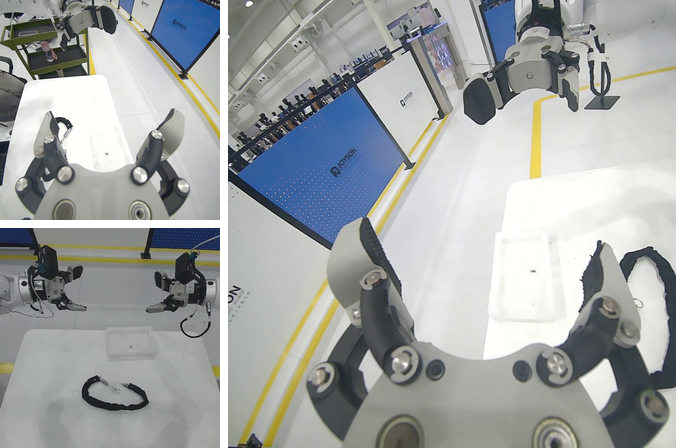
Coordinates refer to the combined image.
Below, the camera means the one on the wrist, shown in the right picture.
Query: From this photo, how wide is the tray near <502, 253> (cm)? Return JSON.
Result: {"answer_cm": 18.6}
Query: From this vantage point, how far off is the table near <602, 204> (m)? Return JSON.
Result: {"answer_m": 0.631}
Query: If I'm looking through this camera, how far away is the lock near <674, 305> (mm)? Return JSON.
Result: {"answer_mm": 403}
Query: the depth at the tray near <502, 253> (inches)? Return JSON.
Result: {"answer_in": 24.4}
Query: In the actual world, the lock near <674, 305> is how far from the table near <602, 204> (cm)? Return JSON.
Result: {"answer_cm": 33.0}
